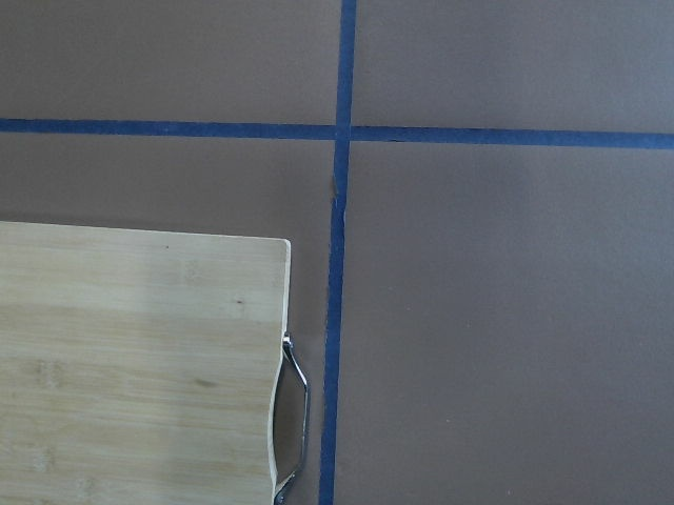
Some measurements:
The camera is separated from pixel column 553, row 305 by 32.5 centimetres.
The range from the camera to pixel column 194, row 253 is 32.7 centimetres.
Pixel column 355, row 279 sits 33.2 centimetres from the camera.
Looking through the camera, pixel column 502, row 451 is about 32.6 centimetres away.
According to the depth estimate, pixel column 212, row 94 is 33.9 centimetres from the camera.
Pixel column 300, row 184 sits 33.5 centimetres from the camera.
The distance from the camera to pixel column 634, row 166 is 32.2 centimetres.
